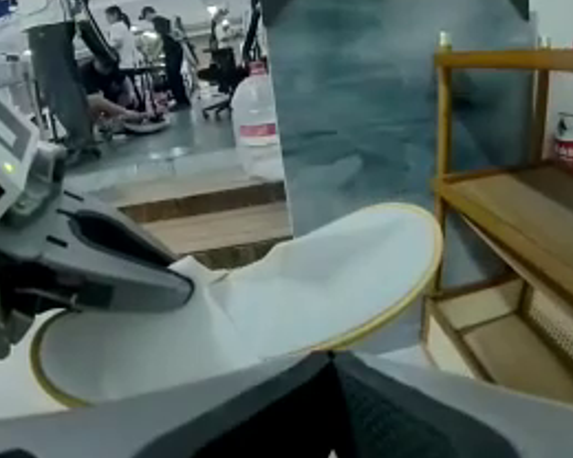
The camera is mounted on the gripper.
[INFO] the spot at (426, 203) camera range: 24.3 inches
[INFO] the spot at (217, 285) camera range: 9.6 inches
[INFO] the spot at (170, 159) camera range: 71.7 inches
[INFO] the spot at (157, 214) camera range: 61.0 inches
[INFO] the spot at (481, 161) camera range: 23.1 inches
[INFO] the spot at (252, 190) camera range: 60.0 inches
